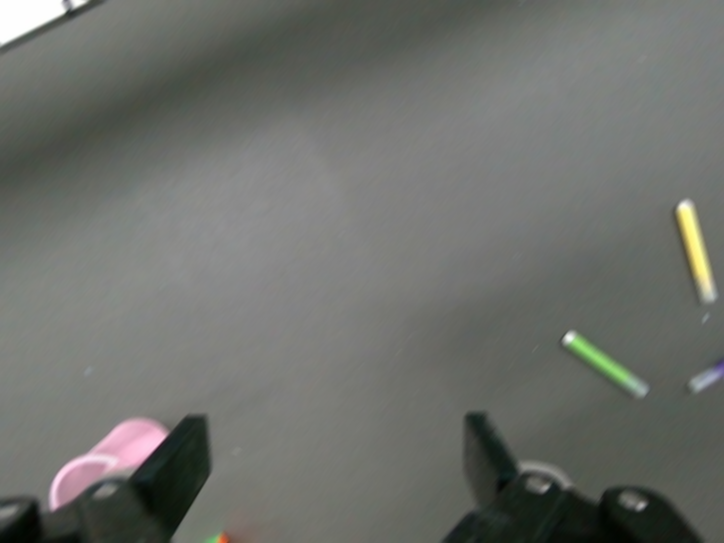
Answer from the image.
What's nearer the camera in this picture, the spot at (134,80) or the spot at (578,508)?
the spot at (578,508)
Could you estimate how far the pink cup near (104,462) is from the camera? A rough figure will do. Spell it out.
forty-eight centimetres
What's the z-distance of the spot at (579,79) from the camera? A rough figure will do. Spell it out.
fifty-three centimetres
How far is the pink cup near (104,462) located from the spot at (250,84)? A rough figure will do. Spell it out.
forty-five centimetres
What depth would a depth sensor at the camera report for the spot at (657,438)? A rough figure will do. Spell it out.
fifty-eight centimetres
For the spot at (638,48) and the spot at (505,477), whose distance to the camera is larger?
the spot at (638,48)
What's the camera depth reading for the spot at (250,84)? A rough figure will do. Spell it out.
fifty-one centimetres
